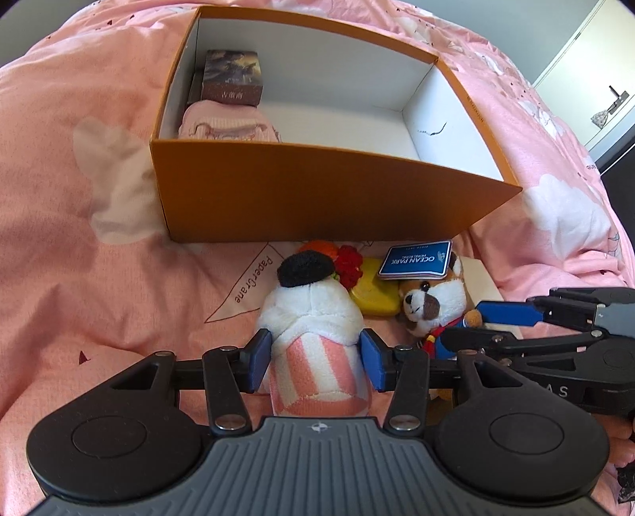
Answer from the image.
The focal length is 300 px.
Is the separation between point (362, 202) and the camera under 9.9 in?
Yes

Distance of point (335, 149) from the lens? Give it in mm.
I'd say 144 mm.

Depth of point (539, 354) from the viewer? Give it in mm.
About 127 mm.

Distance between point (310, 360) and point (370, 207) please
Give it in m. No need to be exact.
Roughly 0.12 m in a straight line.

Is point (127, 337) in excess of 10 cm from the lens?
Yes

